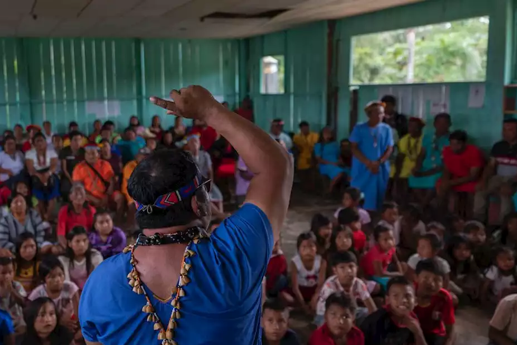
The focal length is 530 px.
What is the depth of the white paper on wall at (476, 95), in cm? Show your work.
Edge pixels: (476, 83), (476, 108)
Actual size ≈ 30.4 cm
Apparent size = 108 − 83 = 25 px
Distance from the camera = focal length × actual size / apparent size = 530 × 30.4 / 25 = 644.5 cm
